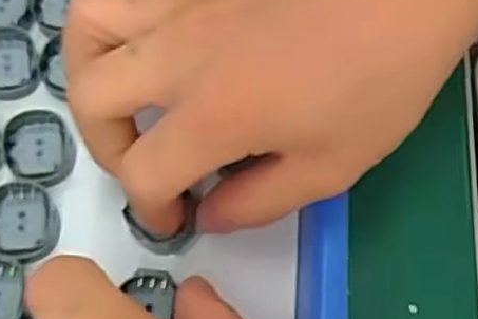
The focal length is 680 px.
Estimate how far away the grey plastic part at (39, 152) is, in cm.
26.3
